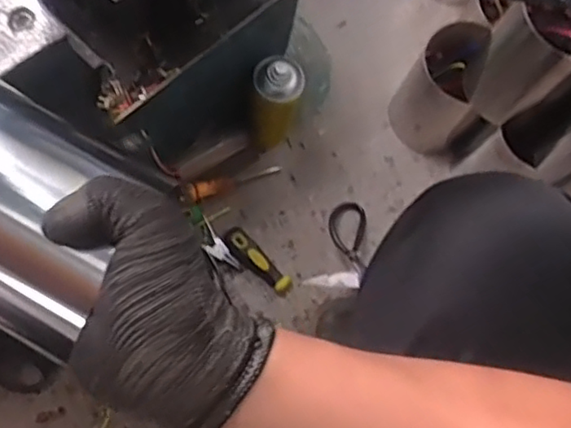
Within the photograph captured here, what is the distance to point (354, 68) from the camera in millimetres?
984

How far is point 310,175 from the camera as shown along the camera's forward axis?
927 mm

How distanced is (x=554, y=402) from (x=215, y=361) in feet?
0.548

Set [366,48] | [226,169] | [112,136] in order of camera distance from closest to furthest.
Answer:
[112,136] < [226,169] < [366,48]

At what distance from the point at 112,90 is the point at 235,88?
254 millimetres

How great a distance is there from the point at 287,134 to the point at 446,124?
0.218m

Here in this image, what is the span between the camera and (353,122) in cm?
96.1

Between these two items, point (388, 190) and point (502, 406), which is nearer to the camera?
point (502, 406)

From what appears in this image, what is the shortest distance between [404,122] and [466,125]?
131mm

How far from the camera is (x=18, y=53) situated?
447mm

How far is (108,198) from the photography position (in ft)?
0.927

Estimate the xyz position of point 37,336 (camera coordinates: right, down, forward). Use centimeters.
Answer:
(-13.0, 6.4, 32.6)

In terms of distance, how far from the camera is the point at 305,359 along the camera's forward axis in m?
0.303

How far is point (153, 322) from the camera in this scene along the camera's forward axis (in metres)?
0.274

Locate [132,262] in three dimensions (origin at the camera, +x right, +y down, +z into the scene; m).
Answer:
(-0.067, 0.021, 0.275)

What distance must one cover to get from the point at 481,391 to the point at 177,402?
0.146m

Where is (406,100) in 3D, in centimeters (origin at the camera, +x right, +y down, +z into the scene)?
(17.1, -16.5, 94.2)

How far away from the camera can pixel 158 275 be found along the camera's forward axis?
27.2cm

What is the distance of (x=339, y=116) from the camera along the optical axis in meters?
0.957

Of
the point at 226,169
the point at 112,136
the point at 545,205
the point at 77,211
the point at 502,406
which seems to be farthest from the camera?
the point at 226,169

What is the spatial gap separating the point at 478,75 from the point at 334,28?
11.26 inches

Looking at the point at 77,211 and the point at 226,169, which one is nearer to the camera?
the point at 77,211

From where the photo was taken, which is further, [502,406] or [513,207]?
[513,207]
